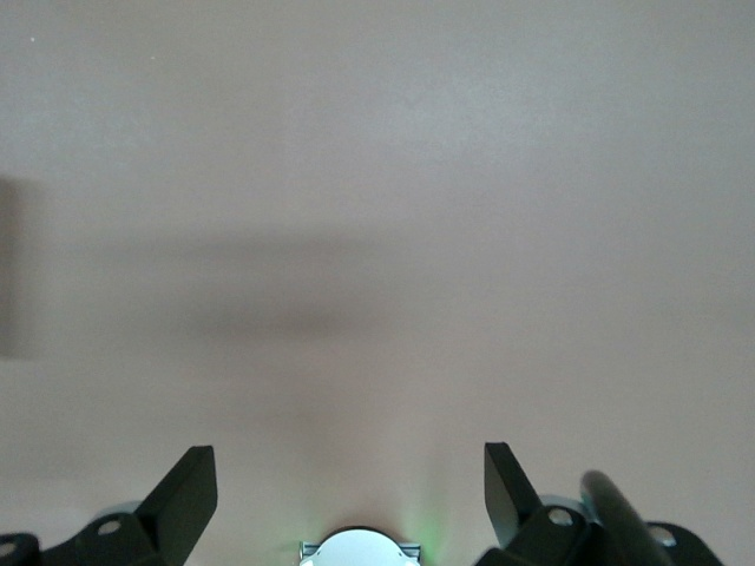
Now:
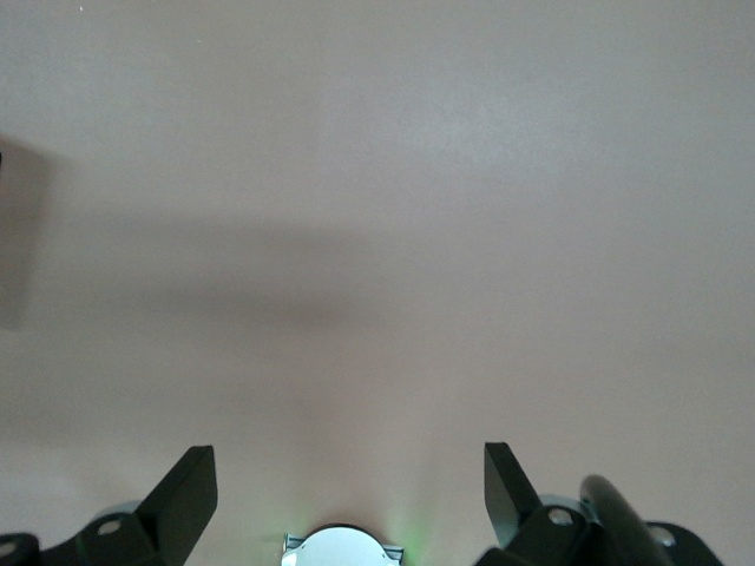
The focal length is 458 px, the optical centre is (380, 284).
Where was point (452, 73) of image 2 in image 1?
[410, 59]
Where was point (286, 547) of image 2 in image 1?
[302, 555]
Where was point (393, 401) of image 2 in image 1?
[391, 398]
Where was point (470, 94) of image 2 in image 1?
[431, 79]
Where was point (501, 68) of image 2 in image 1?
[460, 48]
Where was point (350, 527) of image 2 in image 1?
[364, 529]
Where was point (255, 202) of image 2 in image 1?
[228, 213]
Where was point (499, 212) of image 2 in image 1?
[476, 195]
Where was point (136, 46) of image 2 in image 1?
[91, 70]
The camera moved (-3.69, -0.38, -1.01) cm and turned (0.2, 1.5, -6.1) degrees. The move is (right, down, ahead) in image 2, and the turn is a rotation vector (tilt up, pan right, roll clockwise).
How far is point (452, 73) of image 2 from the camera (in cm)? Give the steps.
In image 1: (410, 59)
Lens distortion: small
With the camera's turn undone = (410, 59) rotated by (-0.2, -1.5, 6.1) degrees = (422, 65)
Shift in x = 422 - 452 = -30 px
Pixels from centre = 422 - 380 = 42 px
Depth = (focal length × move right - pixels from centre × move ahead) / shift = (458 × (-3.69) - 42 × (-1.01)) / (-30) = (-1690.02 - (-42.42)) / (-30) = -1647.6 / (-30) = 54.9 cm
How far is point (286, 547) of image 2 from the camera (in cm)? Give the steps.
In image 1: (302, 555)
Lens distortion: small
With the camera's turn undone = (302, 555) rotated by (-0.2, -1.5, 6.1) degrees = (261, 548)
Shift in x = 261 - 286 = -25 px
Pixels from centre = 261 - 380 = -119 px
Depth = (focal length × move right - pixels from centre × move ahead) / shift = (458 × (-3.69) - (-119) × (-1.01)) / (-25) = (-1690.02 - 120.19) / (-25) = -1810.21 / (-25) = 72.4 cm
